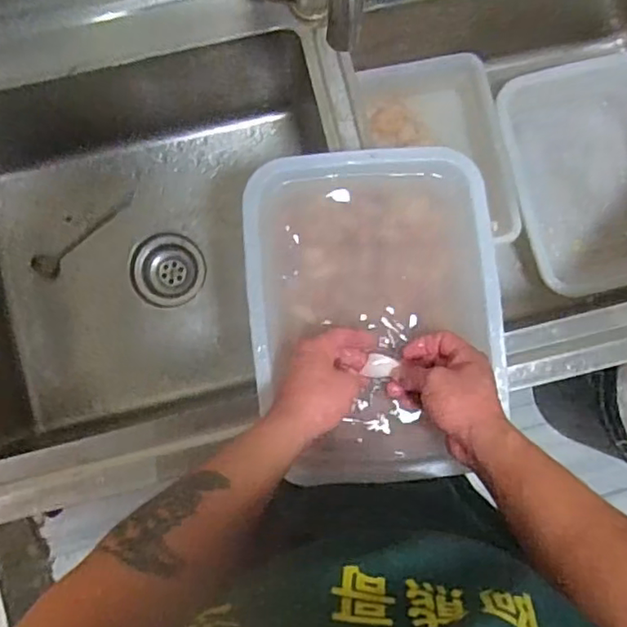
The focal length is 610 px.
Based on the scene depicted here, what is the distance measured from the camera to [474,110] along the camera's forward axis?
0.887 m

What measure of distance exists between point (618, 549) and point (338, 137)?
498 mm

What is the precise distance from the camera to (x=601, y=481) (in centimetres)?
140.5

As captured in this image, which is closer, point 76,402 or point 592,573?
point 592,573

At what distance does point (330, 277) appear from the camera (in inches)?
26.12

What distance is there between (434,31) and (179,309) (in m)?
0.552

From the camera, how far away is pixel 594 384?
1.109m

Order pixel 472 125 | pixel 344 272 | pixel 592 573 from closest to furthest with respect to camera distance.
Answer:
pixel 592 573, pixel 344 272, pixel 472 125

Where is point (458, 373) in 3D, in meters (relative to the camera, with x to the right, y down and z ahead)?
(0.133, 0.055, 0.557)

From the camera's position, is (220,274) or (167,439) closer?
(167,439)

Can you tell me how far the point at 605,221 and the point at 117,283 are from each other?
771 mm

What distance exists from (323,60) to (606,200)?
538 millimetres

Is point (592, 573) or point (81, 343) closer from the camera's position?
point (592, 573)

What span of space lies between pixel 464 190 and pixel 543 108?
1.369 feet

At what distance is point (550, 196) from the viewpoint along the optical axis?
37.73 inches

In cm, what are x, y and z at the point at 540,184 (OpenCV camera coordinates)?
(35.8, -20.3, 95.9)

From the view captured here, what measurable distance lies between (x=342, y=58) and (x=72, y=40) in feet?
1.171

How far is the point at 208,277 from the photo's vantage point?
3.102 feet

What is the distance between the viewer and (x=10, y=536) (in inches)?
54.30

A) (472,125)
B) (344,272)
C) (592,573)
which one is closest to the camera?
(592,573)

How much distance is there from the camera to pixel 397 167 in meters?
0.622

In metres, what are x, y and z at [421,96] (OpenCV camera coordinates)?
(0.165, -0.330, 0.925)

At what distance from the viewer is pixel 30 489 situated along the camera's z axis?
0.675 meters
